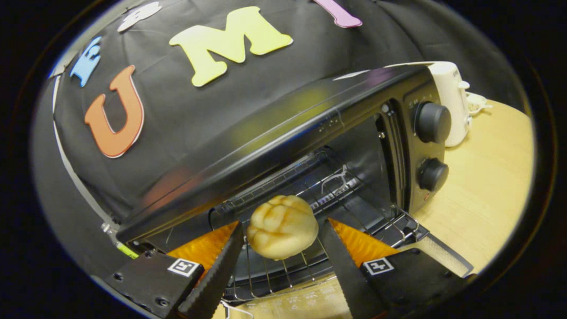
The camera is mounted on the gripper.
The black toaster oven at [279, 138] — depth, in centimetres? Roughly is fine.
9 centimetres
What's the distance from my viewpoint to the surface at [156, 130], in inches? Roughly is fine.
16 inches
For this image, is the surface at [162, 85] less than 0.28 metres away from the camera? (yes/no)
No
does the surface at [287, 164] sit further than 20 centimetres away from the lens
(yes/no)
No
